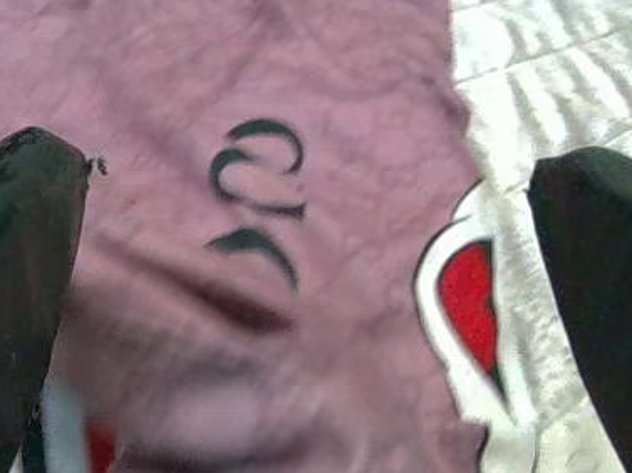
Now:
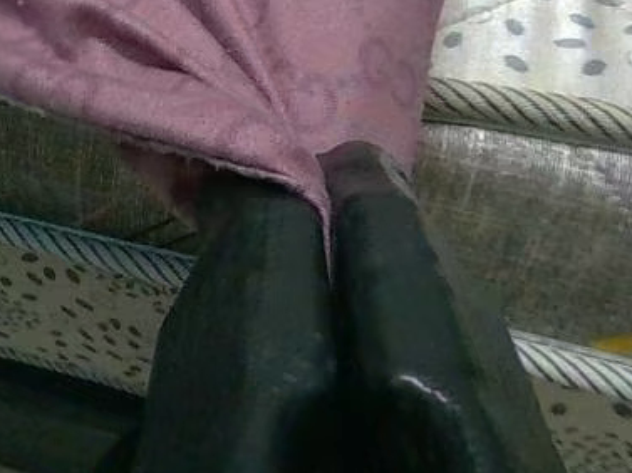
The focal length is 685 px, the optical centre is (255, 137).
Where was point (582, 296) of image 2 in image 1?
out of view
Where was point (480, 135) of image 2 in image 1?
out of view
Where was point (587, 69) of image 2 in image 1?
out of view
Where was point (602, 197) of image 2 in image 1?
out of view
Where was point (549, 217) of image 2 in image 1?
out of view
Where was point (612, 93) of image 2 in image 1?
out of view
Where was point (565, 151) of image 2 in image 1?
out of view
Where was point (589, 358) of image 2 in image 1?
out of view
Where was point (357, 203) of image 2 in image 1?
on the gripper
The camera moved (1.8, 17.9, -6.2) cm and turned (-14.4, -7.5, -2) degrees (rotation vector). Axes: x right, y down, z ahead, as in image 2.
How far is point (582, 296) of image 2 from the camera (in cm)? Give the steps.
In image 1: out of view, so can't triangulate
Depth ≈ 19.5 cm
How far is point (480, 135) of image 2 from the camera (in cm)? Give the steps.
In image 1: out of view, so can't triangulate
Depth ≈ 18.2 cm
